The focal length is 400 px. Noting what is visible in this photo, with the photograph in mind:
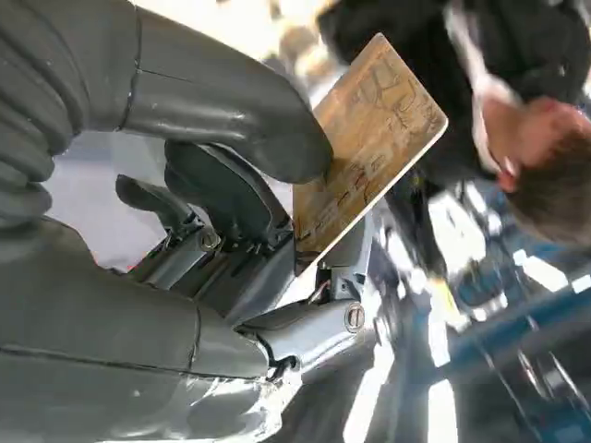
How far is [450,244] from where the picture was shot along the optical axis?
1831mm

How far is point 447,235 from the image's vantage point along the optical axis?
1843 mm

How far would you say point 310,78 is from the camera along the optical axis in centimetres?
48.8

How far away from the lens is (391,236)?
6.178ft

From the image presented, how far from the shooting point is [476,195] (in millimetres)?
2033

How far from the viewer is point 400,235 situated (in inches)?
74.57

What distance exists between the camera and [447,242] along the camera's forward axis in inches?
72.17
